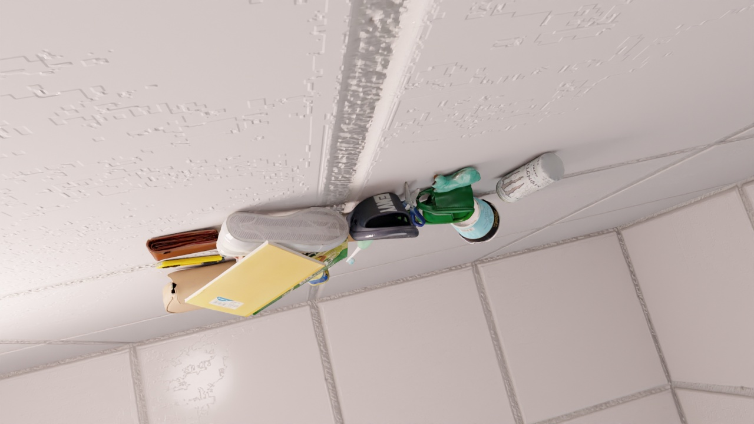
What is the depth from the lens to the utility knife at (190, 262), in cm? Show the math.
Edge pixels: (156, 264), (223, 258)
Physical size across the view ≈ 14.4 cm
Size in the image = sqrt((223 - 156)^2 + (264 - 258)^2) = 67 px
Focal length ≈ 540 px
Distance = focal length * physical size / size in the image = 540 * 14.4 / 67 = 116.1 cm
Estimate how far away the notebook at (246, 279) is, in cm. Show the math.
Edge pixels: (185, 300), (323, 263)
Physical size across the view ≈ 25.1 cm
Size in the image = sqrt((323 - 185)^2 + (300 - 263)^2) = 143 px
Distance = focal length * physical size / size in the image = 540 * 25.1 / 143 = 94.8 cm
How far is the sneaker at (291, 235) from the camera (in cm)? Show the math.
Edge pixels: (218, 236), (349, 227)
Physical size across the view ≈ 23.1 cm
Size in the image = sqrt((349 - 218)^2 + (236 - 227)^2) = 131 px
Distance = focal length * physical size / size in the image = 540 * 23.1 / 131 = 95.2 cm
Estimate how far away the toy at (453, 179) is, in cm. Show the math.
Edge pixels: (432, 187), (479, 174)
Physical size across the view ≈ 9.0 cm
Size in the image = sqrt((479 - 432)^2 + (187 - 174)^2) = 49 px
Distance = focal length * physical size / size in the image = 540 * 9.0 / 49 = 99.2 cm
